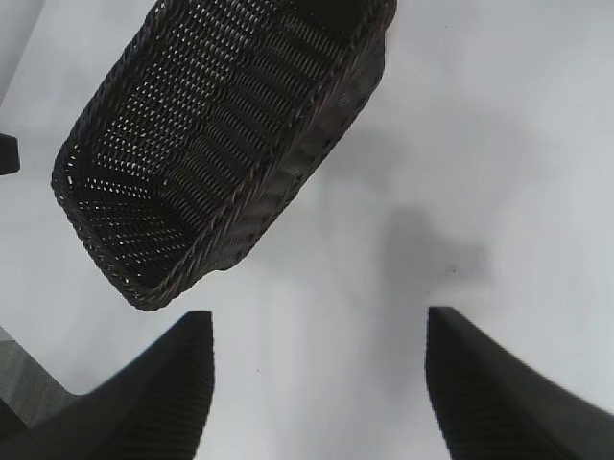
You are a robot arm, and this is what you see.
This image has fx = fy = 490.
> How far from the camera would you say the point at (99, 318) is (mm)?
492 mm.
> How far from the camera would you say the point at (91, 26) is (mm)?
613 mm.
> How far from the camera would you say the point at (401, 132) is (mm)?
383 mm.
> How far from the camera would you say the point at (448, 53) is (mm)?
383 mm.
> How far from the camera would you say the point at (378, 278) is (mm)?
362 mm.
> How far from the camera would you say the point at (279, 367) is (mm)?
378 mm.
